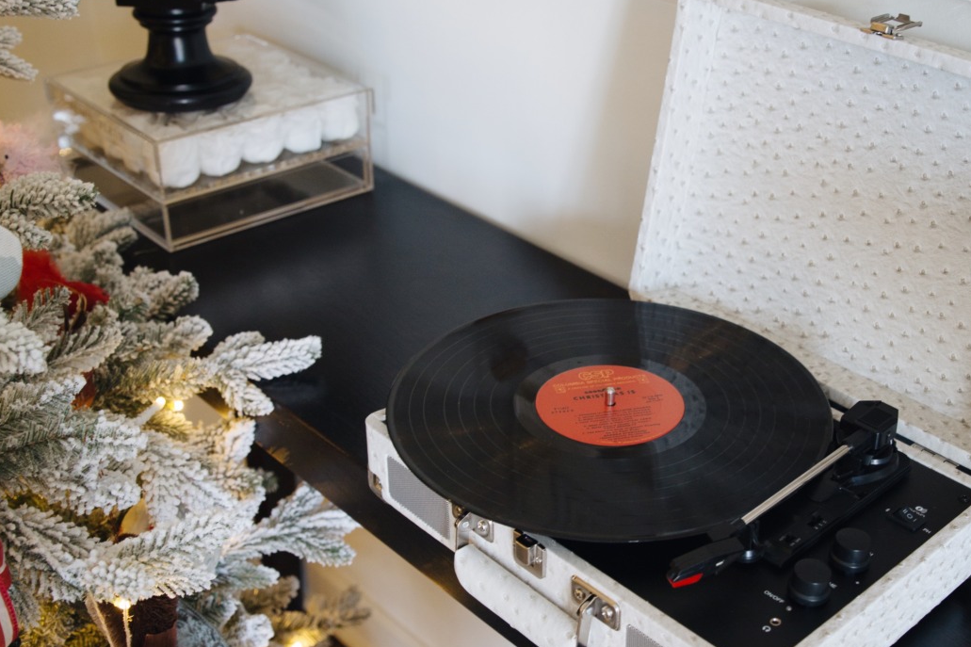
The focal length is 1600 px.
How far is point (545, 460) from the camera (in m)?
0.931
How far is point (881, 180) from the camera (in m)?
1.039
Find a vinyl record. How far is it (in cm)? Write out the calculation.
Position in the image: (606, 419)
Edges: (388, 415), (829, 423)
Size in pixels = sqrt((829 - 388)**2 + (423 - 415)**2) = 441 px
Real size ~ 26.8 cm
Depth = focal length * real size / size in pixels = 1600 * 26.8 / 441 = 97.2 cm
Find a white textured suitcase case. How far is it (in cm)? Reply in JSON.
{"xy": [859, 291], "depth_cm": 106.4}
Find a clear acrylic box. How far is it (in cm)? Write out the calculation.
Position in the image: (222, 144)
Edges: (68, 155), (369, 133)
Size in pixels = sqrt((369 - 68)**2 + (155 - 133)**2) = 302 px
Real size ~ 25.8 cm
Depth = focal length * real size / size in pixels = 1600 * 25.8 / 302 = 136.7 cm
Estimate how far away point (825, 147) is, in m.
1.062
